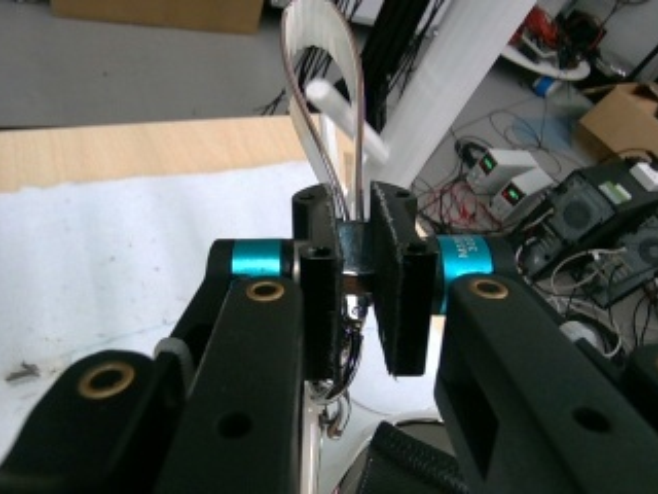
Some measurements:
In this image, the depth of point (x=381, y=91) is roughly 1.24 m.
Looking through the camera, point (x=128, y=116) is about 1.32 m away.
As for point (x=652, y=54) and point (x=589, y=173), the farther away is point (x=652, y=54).
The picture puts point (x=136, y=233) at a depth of 0.33 m.
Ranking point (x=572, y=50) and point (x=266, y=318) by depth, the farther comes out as point (x=572, y=50).
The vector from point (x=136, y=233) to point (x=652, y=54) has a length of 2.90 m.
